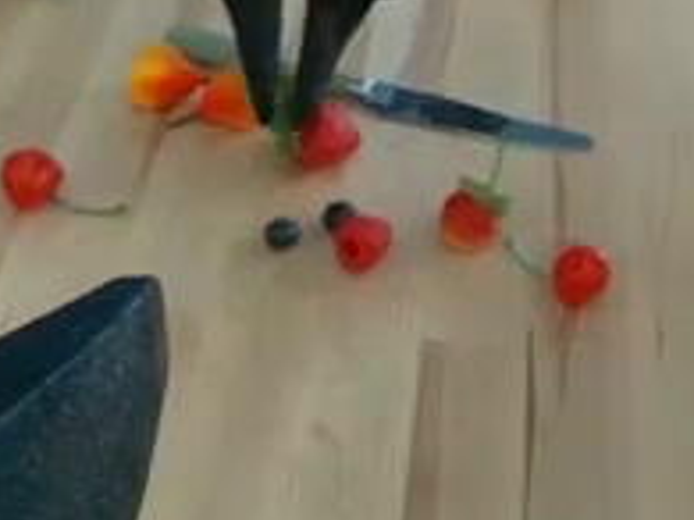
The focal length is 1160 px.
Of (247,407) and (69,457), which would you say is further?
(247,407)

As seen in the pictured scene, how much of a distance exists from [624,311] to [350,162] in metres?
0.14

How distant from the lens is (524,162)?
1.790 feet

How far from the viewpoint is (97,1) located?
0.61m

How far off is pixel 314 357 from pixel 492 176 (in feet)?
0.43

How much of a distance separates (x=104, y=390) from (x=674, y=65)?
0.55 m

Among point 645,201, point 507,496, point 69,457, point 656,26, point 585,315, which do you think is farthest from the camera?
point 656,26

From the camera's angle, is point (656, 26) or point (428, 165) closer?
point (428, 165)

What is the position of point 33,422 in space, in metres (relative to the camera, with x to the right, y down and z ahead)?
(-0.021, 0.011, 0.084)

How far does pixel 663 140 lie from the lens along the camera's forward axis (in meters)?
0.56

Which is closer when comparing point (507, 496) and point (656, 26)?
point (507, 496)

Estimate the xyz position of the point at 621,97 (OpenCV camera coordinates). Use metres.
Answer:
(0.141, -0.083, 0.579)

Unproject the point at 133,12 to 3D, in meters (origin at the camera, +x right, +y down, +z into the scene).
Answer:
(-0.110, -0.130, 0.611)

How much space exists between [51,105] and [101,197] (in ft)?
0.22

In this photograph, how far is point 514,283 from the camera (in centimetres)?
49.8

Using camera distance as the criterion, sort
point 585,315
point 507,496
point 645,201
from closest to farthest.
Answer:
point 507,496
point 585,315
point 645,201

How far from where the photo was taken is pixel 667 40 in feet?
2.01

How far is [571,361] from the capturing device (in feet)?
1.55

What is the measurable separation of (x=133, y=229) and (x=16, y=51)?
0.14m

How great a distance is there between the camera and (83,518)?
93mm

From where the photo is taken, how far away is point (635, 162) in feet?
1.80

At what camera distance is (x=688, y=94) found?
583 millimetres

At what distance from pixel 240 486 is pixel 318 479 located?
0.03 meters
